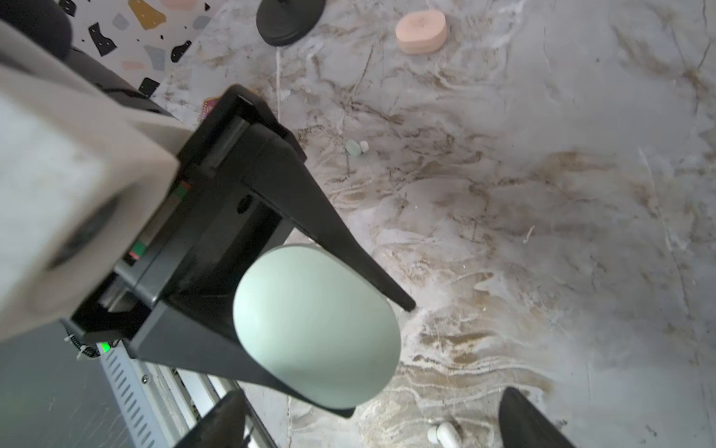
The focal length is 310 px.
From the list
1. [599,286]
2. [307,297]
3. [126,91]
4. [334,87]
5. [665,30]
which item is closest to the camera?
[307,297]

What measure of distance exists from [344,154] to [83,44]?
1.632 feet

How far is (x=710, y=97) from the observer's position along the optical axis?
10.13 inches

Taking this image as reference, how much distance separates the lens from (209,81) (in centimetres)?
52.3

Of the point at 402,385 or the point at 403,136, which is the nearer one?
the point at 402,385

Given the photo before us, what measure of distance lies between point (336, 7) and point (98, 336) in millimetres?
486

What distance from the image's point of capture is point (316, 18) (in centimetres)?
46.4

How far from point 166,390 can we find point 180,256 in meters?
0.361

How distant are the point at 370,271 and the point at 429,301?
19.7cm

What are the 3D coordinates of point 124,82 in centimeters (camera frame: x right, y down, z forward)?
(-11.8, -6.7, 16.5)

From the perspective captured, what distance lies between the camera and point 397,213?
33.6 cm

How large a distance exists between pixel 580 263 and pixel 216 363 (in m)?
0.285

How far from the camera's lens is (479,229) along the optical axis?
0.983 ft

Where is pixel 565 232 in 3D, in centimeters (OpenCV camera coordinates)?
(18.7, 0.7, 27.1)

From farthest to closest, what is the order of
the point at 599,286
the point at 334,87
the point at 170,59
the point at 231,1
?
the point at 170,59 > the point at 231,1 > the point at 334,87 > the point at 599,286

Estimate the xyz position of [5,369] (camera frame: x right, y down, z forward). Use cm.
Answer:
(-53.5, 20.7, 50.0)

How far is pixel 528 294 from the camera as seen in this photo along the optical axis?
0.269 metres

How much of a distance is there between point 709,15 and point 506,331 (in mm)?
334

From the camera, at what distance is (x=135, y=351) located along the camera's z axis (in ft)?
0.350

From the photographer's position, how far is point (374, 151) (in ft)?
1.212

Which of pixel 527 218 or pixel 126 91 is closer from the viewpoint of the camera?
pixel 126 91

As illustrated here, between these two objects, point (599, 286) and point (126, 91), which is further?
point (599, 286)

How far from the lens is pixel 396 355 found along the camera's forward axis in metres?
0.106
